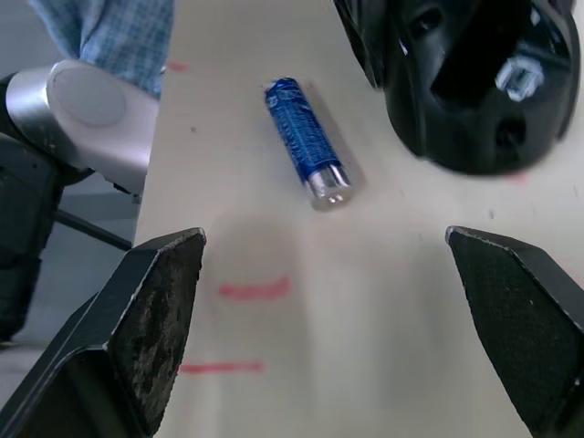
Depth of the spot at (58, 25) from the viewer, in cm? Roughly is fine. Tell me briefly. 60 centimetres or so.
Farther one, the spot at (330, 137) or the spot at (219, 283)? Answer in a sentence. I'd go with the spot at (330, 137).
Tell me the distance from the viewpoint to the spot at (229, 282). Give it in cm. Roughly is fine. Answer in a sentence. It's about 10 centimetres away.
Can you tell how far the spot at (102, 57) is from the camera, in cm? Roughly is fine. Answer in a sentence. It's about 62 centimetres away.
the spot at (61, 13) further than 80 centimetres from cam
Answer yes or no. no
how far away is the spot at (249, 233) from the camera in this shot
Give it in cm. Roughly is fine. Tell me briefly. Depth: 11 centimetres.
